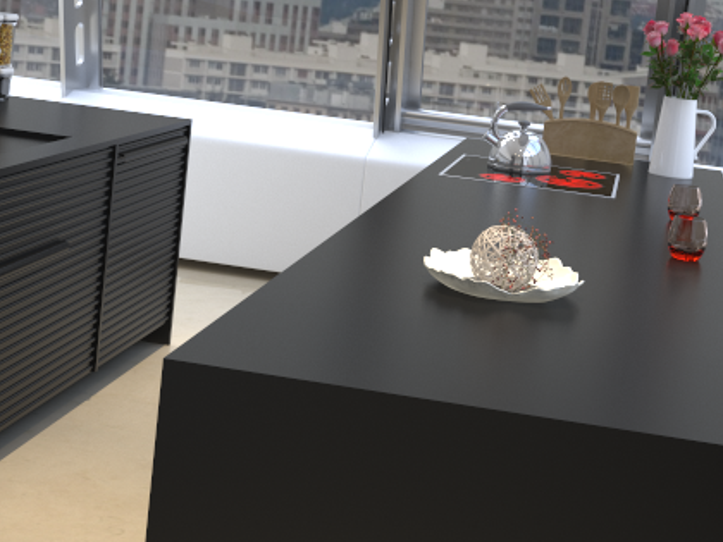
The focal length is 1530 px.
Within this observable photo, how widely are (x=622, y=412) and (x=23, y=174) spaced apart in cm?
231

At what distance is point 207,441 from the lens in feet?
7.86

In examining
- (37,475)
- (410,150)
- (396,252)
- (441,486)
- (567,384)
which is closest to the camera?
(441,486)

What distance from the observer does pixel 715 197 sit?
5.06 m

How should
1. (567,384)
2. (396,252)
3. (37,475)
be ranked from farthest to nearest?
(37,475), (396,252), (567,384)

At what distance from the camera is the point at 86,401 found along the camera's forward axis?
5004 mm

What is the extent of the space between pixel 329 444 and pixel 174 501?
10.5 inches

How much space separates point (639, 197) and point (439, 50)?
2.47 metres

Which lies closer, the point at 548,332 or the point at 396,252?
the point at 548,332

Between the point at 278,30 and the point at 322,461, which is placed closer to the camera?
the point at 322,461

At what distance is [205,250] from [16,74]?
147 cm

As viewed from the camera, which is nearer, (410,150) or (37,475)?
(37,475)

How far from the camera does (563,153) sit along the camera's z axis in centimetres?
578

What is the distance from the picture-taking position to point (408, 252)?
3478 millimetres

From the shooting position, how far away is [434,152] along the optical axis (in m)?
6.95

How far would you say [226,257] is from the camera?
708 centimetres

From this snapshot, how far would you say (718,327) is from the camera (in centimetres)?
303

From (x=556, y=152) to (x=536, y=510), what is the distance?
3.60m

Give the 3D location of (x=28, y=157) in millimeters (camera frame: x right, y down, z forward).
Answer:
(-925, -318, 4268)

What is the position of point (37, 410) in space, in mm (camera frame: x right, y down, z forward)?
(-1011, 430, 4861)

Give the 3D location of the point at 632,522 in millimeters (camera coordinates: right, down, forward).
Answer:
(402, 370, 2288)

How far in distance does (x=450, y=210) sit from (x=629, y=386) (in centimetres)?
168

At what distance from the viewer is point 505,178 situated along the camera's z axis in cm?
494
